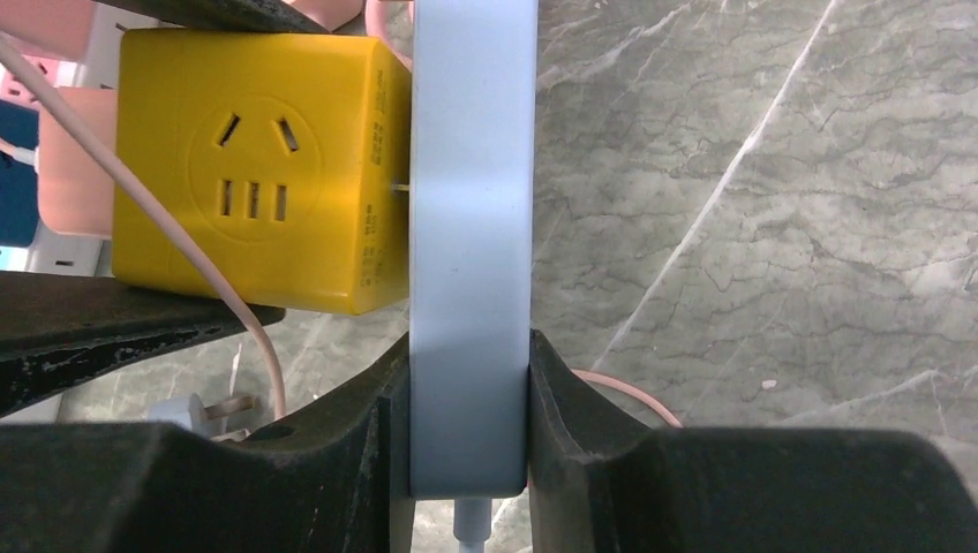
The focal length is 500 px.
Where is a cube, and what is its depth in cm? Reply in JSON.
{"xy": [260, 174], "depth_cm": 10.6}
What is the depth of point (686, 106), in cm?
17.8
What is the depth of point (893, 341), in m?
0.156
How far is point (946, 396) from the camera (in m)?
0.152
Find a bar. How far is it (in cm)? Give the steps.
Pixel: (473, 230)
Edges: (411, 274), (531, 277)
Size in the image = √((531 − 411)² + (277 − 274)²) = 120 px
Real size ≈ 2.6 cm
Depth = focal length × real size / size in the image = 500 × 2.6 / 120 = 10.8 cm
